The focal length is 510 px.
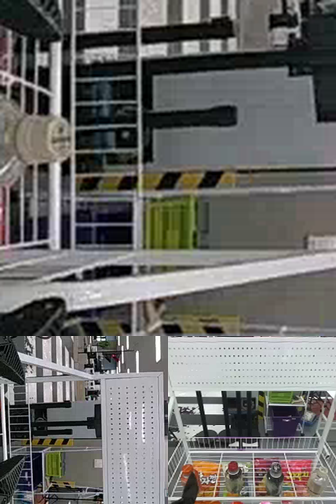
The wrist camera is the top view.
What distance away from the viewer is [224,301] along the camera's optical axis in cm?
214.0

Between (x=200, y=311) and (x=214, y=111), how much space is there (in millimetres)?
903

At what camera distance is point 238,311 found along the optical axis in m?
2.114

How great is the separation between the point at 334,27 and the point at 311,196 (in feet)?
2.747

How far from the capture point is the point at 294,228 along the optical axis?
6.814 ft

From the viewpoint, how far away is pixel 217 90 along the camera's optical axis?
2.269 meters

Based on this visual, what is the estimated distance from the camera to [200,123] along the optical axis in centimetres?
176.3

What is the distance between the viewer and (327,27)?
143.8 cm

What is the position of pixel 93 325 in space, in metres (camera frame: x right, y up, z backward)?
(-0.258, -0.563, -1.908)

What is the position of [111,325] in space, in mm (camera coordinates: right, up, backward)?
(-193, -566, -1904)

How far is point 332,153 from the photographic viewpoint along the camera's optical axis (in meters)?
2.065

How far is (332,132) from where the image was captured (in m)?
2.072

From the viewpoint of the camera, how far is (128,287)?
32.1cm

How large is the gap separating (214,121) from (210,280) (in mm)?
1403

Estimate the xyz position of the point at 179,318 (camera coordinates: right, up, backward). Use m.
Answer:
(0.056, -0.626, -2.154)
